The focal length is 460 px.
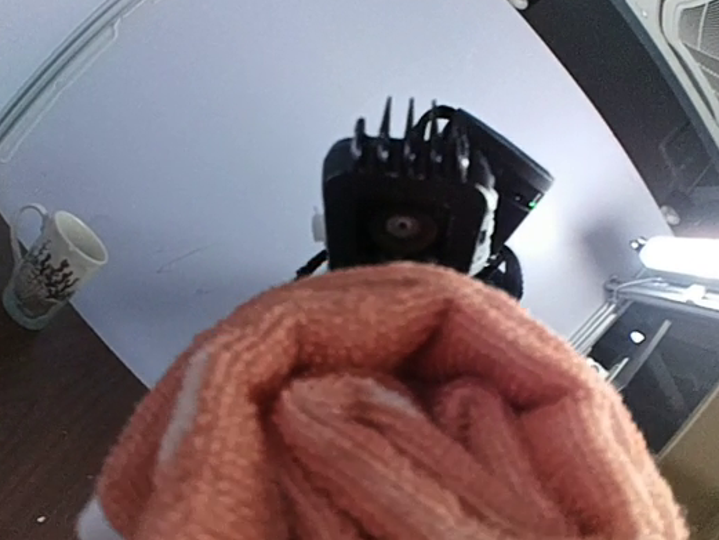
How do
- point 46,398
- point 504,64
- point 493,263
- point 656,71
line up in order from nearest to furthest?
1. point 493,263
2. point 46,398
3. point 504,64
4. point 656,71

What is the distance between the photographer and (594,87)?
7.009ft

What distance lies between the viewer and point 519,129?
760 millimetres

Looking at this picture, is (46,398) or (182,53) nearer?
(46,398)

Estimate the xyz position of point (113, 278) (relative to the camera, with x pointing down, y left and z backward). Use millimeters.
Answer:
(9, 414, -710)

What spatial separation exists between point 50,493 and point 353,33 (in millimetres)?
771

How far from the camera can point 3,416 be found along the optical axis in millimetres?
358

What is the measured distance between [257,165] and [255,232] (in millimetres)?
109

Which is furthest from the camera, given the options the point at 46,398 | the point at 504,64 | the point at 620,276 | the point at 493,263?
the point at 620,276

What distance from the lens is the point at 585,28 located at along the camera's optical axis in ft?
6.850

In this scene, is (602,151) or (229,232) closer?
(229,232)

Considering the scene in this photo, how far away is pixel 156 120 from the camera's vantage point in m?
0.701

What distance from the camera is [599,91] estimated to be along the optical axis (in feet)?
7.031

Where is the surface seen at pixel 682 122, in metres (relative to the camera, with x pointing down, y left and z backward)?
(-0.905, -1.883, -2.191)

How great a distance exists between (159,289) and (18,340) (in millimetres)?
276

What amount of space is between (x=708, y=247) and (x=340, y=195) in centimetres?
71.2

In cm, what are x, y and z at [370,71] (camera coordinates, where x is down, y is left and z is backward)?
(-33.2, -1.6, -72.9)

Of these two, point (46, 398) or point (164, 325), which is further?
point (164, 325)

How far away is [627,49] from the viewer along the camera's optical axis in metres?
2.110

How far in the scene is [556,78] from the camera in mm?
760

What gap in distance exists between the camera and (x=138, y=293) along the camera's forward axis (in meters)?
0.716

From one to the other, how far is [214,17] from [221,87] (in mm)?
136

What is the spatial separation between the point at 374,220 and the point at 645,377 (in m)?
4.096
